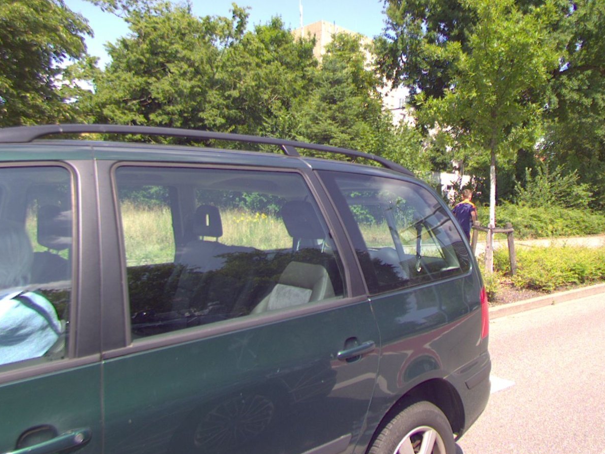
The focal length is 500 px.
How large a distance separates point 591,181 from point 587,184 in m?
0.72

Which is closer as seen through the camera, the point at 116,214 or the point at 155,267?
the point at 116,214

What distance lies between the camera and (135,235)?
184cm

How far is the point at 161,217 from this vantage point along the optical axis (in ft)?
5.35

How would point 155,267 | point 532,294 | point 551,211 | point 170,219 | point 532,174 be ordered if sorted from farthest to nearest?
1. point 532,174
2. point 551,211
3. point 532,294
4. point 155,267
5. point 170,219

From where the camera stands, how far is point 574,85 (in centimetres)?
2279

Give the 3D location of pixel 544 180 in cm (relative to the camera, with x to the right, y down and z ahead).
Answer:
(1087, -199, 2208)

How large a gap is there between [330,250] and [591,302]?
20.9 feet

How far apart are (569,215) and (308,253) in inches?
870

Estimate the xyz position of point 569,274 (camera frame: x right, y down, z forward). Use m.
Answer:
(4.99, 0.85, 9.24)

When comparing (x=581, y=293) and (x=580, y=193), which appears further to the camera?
(x=580, y=193)

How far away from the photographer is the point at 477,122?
8722 mm

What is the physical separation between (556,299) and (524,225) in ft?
42.6

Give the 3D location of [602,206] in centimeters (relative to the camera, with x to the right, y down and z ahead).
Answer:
(1525, -101, 2492)

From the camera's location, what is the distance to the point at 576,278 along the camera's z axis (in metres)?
9.24

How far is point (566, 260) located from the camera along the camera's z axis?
9.20 meters

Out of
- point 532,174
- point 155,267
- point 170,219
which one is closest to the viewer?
point 170,219

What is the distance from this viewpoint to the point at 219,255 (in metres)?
3.39

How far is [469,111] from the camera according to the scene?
28.1ft

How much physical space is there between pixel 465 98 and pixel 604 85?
19060mm

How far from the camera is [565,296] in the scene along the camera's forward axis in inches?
329

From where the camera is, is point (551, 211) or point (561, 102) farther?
point (561, 102)

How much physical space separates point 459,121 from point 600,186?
1981 cm
